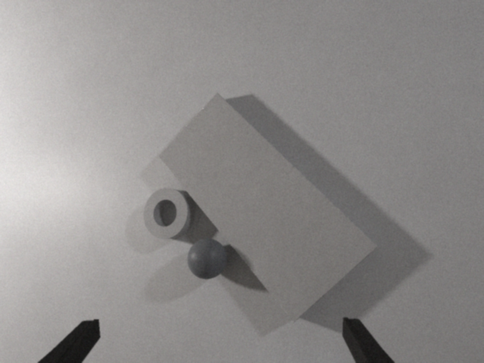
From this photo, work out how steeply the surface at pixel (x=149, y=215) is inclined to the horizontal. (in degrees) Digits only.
1

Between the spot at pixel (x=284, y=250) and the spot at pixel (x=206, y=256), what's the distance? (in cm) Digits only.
8

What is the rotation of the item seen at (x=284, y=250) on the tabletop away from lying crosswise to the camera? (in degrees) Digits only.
48

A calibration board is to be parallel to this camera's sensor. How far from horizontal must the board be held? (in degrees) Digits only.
21

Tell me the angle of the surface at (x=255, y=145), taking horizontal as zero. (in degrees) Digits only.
0

